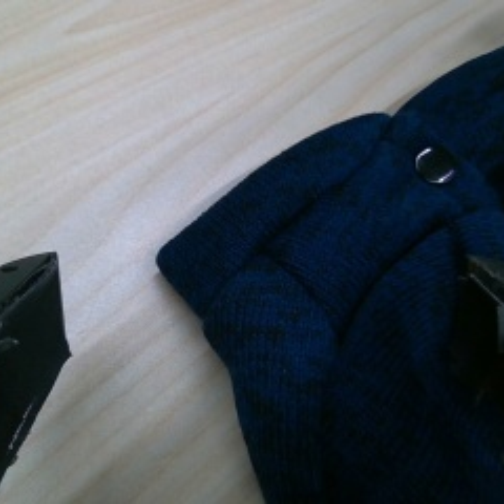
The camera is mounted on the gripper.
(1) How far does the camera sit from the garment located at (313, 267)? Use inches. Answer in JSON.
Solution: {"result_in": 3.9}
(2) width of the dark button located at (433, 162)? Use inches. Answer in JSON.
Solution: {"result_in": 0.4}
